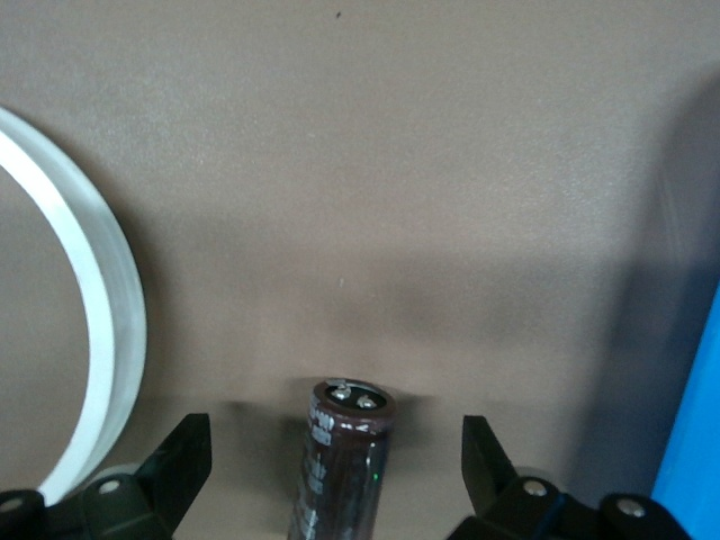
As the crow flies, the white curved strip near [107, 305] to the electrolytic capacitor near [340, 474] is 8.6 centimeters.
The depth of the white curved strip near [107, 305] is 12.8 centimeters.
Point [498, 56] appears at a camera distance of 14.6 centimeters.
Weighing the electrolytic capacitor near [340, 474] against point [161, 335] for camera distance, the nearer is the electrolytic capacitor near [340, 474].
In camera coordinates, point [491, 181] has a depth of 15.1 centimeters.
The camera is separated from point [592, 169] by 15.2 centimeters.
